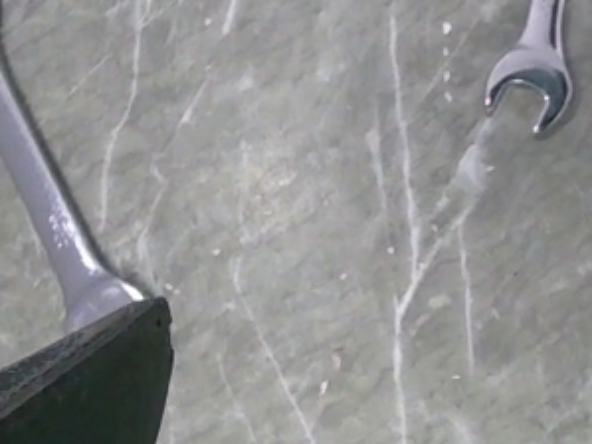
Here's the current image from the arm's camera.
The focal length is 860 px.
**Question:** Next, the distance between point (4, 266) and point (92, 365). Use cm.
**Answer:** 31.7 centimeters or so.

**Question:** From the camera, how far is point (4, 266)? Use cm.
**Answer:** Estimated at 42.0 centimeters.

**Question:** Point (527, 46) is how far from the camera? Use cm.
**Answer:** 33.5 centimeters, roughly.

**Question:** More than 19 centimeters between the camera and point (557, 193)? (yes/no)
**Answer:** Yes

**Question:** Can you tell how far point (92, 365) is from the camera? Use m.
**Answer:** Maybe 0.121 meters.

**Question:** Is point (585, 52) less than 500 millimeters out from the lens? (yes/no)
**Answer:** Yes

